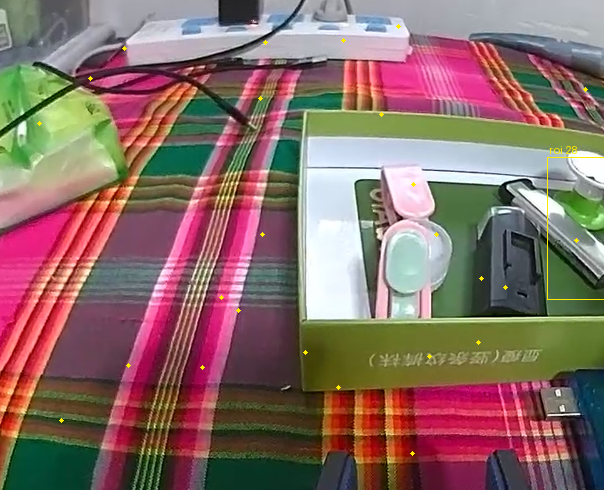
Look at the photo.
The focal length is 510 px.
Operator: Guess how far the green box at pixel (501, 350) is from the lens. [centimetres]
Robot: 15.6
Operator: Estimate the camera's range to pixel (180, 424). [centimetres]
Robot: 16.4
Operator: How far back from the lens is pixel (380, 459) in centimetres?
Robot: 15.1
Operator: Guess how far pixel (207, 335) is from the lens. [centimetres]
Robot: 19.4
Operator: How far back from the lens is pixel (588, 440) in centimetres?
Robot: 14.3
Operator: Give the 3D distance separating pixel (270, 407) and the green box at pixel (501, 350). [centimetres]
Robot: 8.0
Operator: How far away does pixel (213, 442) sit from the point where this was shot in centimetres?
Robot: 15.8
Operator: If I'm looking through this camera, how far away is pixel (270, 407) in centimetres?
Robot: 16.7
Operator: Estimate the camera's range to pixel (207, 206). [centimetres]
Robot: 25.8
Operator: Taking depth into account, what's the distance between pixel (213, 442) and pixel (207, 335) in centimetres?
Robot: 4.7
